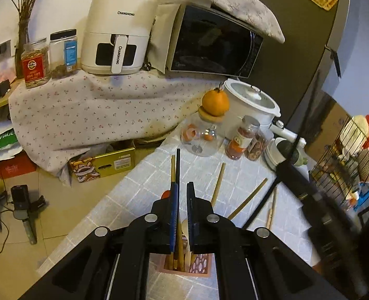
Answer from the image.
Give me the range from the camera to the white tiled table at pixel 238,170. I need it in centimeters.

49.4 centimeters

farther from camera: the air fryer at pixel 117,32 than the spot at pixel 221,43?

No

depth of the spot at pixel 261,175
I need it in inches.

19.9 inches

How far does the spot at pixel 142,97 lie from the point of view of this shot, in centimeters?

55.0 centimeters

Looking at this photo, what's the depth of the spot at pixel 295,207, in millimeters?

431 millimeters

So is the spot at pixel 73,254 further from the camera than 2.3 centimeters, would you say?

Yes

